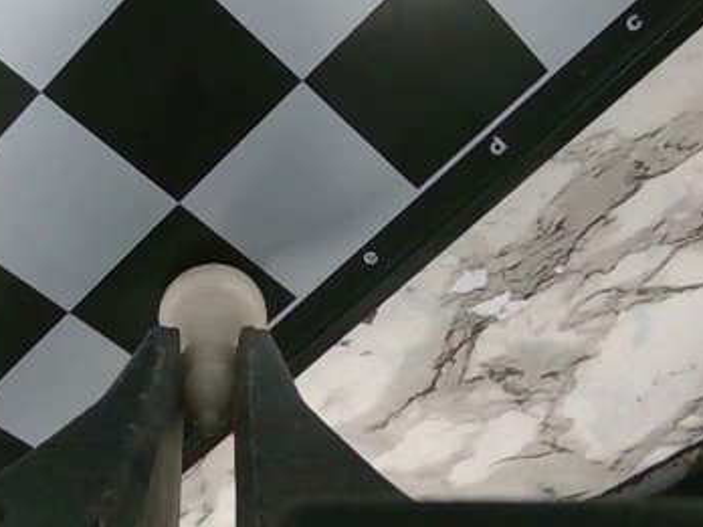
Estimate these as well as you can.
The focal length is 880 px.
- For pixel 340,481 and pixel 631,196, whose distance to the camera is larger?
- Pixel 631,196
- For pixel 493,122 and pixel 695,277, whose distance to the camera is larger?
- Pixel 695,277
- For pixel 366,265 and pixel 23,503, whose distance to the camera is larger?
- Pixel 366,265
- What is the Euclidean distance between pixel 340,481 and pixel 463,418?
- About 14.2 centimetres
